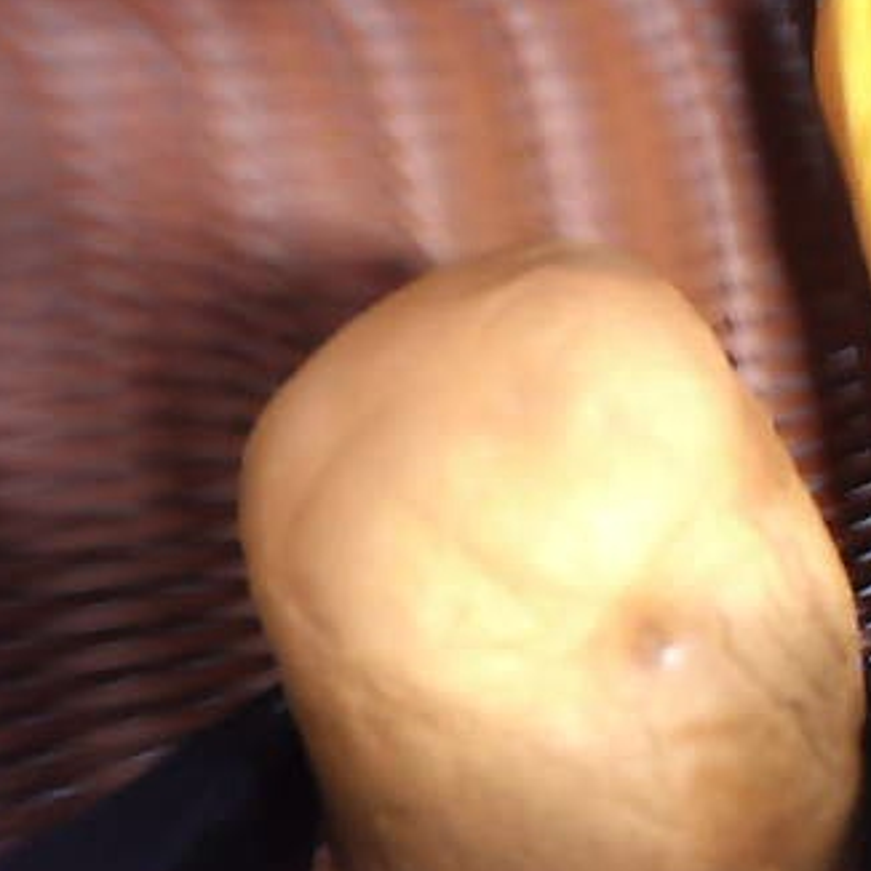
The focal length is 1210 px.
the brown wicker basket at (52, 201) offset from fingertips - Left 7.5 cm, up 4.6 cm and forward 5.8 cm
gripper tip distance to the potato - 4.4 cm
